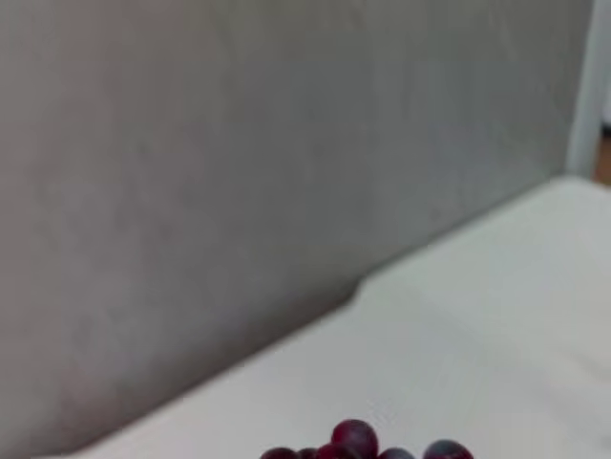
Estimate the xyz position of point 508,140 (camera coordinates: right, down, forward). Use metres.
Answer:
(0.263, -0.116, 0.737)

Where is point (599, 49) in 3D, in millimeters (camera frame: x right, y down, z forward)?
(388, -236, 759)

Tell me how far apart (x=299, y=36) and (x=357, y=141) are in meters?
0.14

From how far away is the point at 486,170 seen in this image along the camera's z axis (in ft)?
2.45

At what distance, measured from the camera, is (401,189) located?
66.9 cm

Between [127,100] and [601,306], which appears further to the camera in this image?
[601,306]

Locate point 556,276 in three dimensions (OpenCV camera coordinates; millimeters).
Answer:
(305, 53, 697)

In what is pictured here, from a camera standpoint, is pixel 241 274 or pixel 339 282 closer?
pixel 241 274

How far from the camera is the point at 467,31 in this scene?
615mm

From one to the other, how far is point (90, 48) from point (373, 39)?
0.847 feet

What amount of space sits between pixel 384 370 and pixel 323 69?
30.1cm

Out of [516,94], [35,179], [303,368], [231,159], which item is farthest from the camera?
[516,94]

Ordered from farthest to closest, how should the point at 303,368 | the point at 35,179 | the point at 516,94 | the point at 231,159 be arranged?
the point at 516,94
the point at 303,368
the point at 231,159
the point at 35,179

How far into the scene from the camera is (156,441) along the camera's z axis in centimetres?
54.1

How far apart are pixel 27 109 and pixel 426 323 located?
44.7 centimetres

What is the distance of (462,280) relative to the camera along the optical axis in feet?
2.31

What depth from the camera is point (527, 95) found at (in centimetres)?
71.1

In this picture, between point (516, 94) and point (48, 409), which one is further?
point (516, 94)

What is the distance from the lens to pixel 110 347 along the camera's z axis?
1.813ft

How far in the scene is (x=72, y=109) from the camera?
42.7 centimetres

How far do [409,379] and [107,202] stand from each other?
331mm

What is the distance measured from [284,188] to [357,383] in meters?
0.21

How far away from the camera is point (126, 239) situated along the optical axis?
0.51 m
